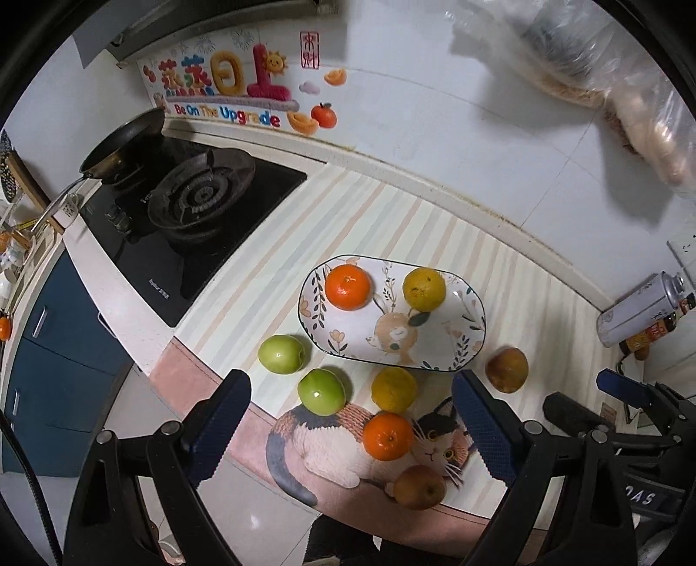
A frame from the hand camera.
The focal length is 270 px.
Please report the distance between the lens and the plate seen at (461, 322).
Roughly 38.7 cm from the viewpoint.

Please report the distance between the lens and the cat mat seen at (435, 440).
Roughly 32.1 cm from the viewpoint.

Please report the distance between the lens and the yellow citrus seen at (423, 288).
Roughly 34.9 cm from the viewpoint.

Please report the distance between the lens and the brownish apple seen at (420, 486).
Roughly 24.6 cm from the viewpoint.

